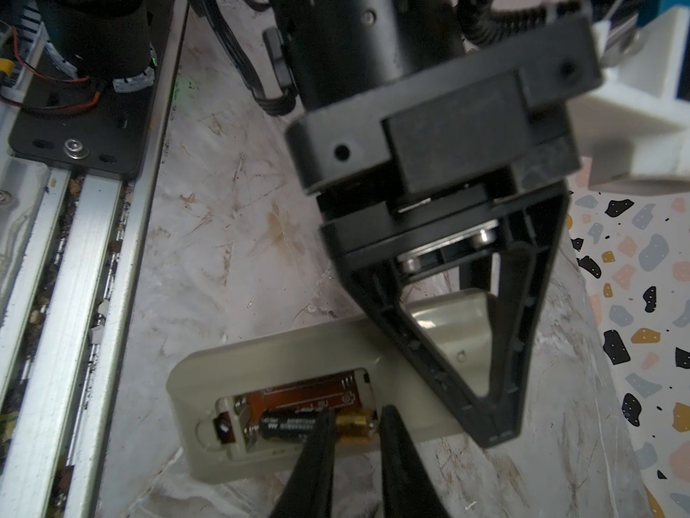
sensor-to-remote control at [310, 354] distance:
105 mm
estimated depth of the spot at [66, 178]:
222 mm
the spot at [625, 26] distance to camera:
96 mm
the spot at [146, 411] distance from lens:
204 mm
